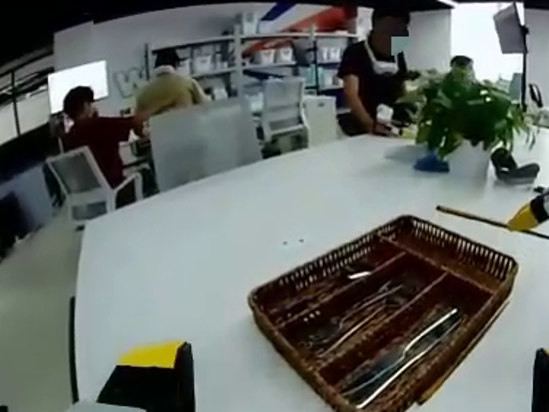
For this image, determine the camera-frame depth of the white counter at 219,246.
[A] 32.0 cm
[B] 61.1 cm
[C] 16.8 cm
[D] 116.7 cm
B
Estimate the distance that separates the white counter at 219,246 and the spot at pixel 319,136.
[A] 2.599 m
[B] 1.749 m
A
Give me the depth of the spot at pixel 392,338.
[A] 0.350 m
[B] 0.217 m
A
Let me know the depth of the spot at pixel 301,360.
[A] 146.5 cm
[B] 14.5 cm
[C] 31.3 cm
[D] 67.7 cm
C
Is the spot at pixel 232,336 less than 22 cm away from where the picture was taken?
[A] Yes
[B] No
B
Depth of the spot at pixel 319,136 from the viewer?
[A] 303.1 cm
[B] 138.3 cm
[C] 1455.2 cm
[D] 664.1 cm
A
